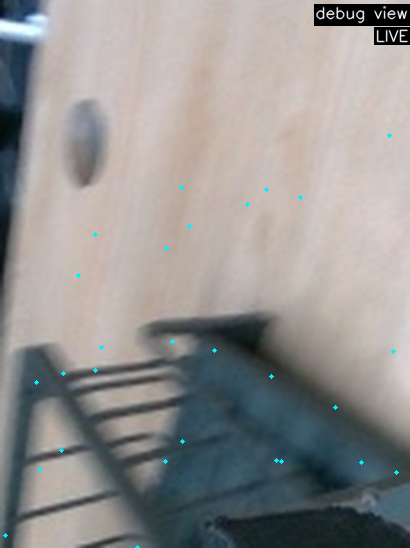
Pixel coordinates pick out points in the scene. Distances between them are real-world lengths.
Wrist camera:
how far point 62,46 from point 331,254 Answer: Roughly 25.5 centimeters in a straight line.
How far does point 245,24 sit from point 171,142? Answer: It comes to 6.9 centimeters.
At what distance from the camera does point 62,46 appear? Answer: Depth: 42.4 centimeters.
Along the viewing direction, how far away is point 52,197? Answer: Looks like 44.8 centimeters.
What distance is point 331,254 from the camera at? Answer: 24.9 centimeters.
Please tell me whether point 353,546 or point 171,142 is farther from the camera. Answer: Point 171,142.
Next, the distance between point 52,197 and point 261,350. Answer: ~21.9 centimeters
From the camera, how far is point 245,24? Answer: Depth: 28.1 centimeters.
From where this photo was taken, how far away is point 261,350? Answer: Approximately 28.4 centimeters.
